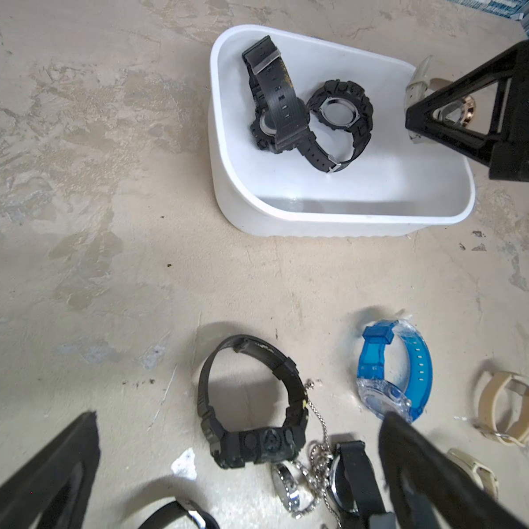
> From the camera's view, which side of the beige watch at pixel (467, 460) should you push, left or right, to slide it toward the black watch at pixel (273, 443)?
right
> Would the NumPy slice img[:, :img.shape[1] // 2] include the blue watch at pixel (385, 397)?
no
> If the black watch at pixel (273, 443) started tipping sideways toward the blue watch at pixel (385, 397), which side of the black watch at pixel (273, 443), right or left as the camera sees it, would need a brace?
right
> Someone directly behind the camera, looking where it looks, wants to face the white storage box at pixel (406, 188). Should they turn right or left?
right
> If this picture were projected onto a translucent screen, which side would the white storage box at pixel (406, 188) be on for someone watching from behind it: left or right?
left
